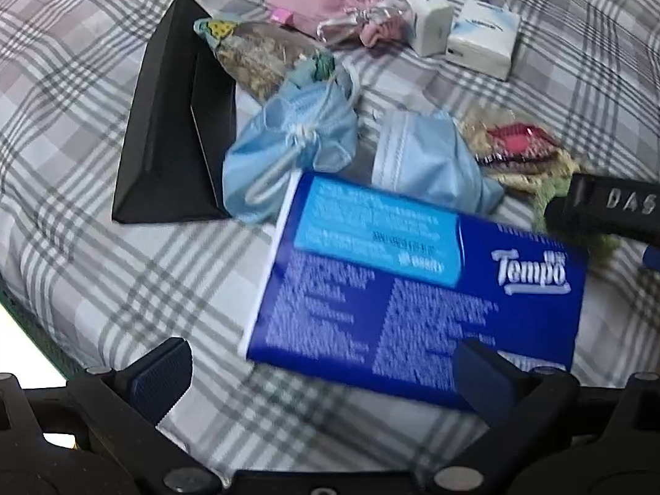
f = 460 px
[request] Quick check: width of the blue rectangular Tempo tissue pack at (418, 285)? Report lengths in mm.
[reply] Looks like 89mm.
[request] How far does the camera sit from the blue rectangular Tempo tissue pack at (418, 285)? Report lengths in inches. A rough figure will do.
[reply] That's 8in.
